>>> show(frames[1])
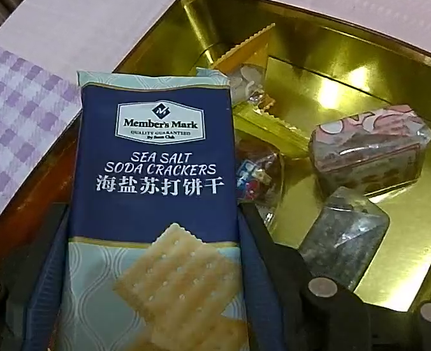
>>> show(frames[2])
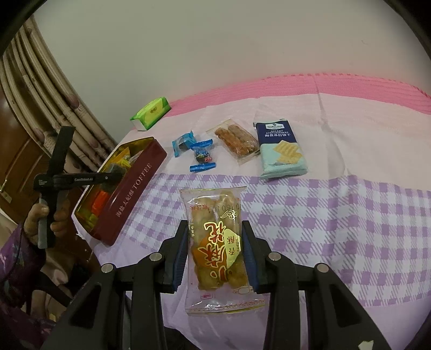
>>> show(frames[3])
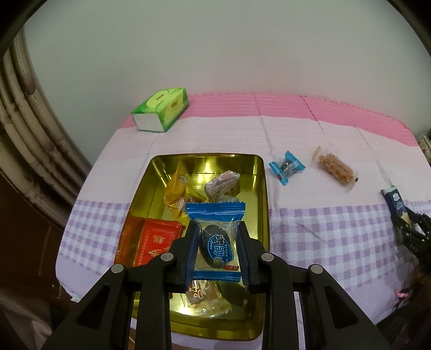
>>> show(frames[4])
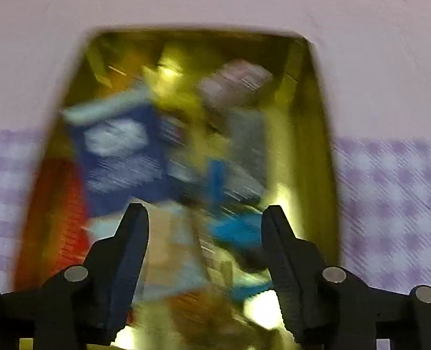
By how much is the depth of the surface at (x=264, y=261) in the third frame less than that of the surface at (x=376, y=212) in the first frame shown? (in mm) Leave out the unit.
65

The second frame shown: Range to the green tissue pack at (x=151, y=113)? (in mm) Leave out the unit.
514

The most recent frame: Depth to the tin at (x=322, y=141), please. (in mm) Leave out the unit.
196

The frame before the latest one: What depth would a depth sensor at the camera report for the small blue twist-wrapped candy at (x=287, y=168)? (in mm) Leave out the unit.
251

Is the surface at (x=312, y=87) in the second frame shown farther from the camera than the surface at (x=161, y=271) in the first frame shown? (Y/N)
Y

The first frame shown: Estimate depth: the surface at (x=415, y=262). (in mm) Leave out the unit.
157

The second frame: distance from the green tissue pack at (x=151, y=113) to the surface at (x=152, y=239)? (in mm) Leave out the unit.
460

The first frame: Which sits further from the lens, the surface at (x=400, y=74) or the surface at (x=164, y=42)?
surface at (x=164, y=42)

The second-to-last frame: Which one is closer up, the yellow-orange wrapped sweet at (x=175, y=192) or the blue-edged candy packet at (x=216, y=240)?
blue-edged candy packet

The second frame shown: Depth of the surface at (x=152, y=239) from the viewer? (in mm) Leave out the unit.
215

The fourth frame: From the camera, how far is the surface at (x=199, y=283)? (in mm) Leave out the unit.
166

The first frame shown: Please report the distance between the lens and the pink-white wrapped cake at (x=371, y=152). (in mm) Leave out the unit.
151

